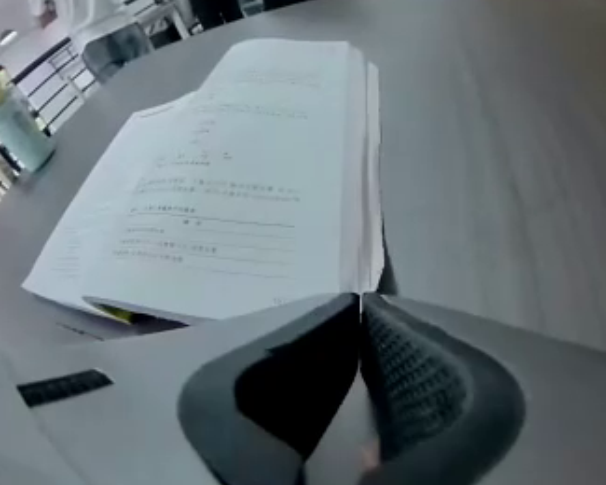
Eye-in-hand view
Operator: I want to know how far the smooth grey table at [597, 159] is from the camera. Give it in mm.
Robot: 112 mm
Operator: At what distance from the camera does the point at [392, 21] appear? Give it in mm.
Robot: 286 mm
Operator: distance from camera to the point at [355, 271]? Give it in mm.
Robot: 143 mm
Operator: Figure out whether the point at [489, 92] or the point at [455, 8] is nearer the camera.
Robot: The point at [489, 92]
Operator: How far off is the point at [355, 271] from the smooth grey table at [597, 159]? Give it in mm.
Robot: 167 mm
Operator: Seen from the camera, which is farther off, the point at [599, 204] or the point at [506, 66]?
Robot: The point at [506, 66]
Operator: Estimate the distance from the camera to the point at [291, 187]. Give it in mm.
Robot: 179 mm
